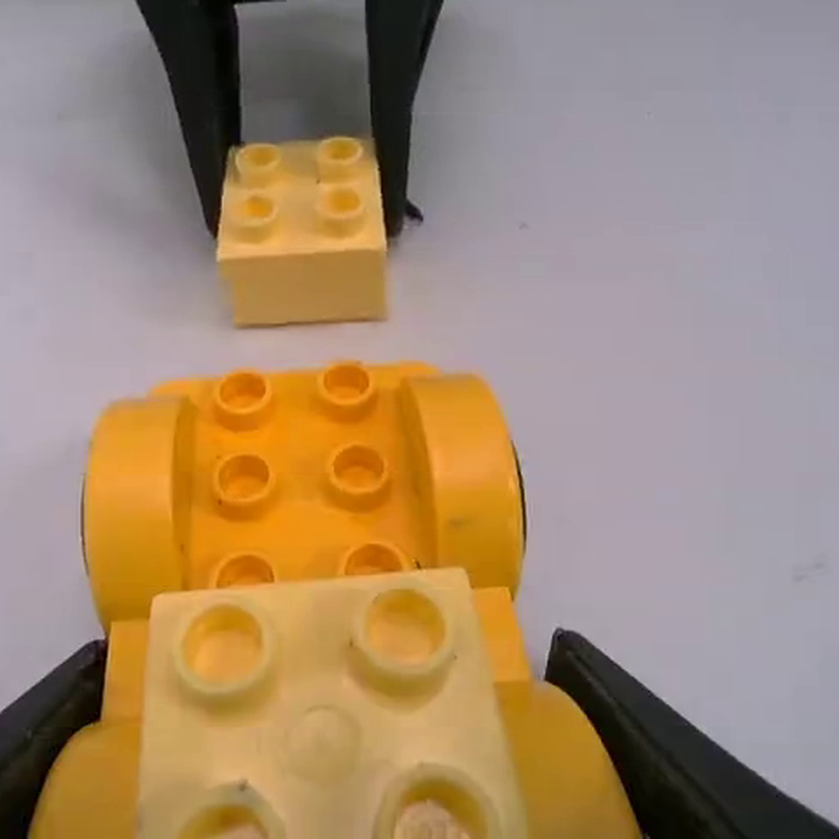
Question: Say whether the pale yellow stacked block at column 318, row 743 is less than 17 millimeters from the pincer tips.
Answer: no

